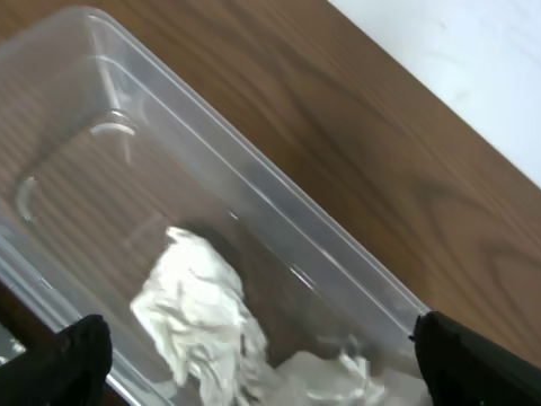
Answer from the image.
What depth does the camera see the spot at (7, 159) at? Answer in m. Measured from the camera, the spot at (7, 159) is 0.24 m away.
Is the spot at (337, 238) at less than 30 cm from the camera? Yes
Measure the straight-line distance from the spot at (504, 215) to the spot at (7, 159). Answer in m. The distance separating the spot at (504, 215) and the spot at (7, 159) is roughly 0.42 m.
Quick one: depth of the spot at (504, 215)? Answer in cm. Measured from the camera, the spot at (504, 215) is 36 cm away.
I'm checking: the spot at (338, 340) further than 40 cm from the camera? No
